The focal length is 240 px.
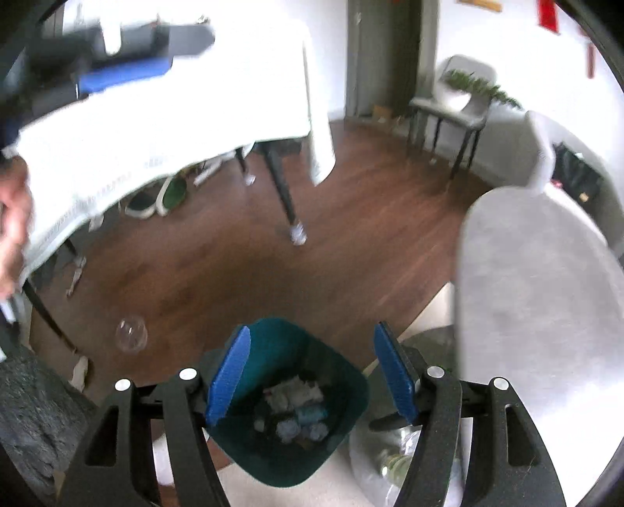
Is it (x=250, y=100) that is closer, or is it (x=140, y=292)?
(x=250, y=100)

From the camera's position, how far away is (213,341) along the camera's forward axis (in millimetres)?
642

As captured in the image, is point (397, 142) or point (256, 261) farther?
point (397, 142)

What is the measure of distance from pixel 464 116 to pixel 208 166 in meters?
1.567

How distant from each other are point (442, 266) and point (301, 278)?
0.529 meters

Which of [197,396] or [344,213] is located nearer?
[197,396]

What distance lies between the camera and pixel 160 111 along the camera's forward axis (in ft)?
1.042

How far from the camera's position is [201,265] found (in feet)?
2.747

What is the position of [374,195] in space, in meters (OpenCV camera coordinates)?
(0.307, -0.326, 1.107)

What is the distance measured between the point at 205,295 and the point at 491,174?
71.09 inches

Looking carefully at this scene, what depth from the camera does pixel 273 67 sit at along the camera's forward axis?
37.8cm

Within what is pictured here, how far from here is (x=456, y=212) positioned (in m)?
1.028

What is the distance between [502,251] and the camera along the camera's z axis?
0.149 metres

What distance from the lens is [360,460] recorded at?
0.331 m

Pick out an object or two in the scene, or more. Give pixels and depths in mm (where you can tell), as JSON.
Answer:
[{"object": "dark green trash bin", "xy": [296, 406], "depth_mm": 503}, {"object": "clear plastic cup", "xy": [132, 334]}]

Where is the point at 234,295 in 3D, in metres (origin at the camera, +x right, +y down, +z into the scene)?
(-0.249, 0.108, 0.750)

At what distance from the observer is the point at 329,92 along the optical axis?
5.847 feet

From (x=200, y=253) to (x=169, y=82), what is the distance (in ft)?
2.236
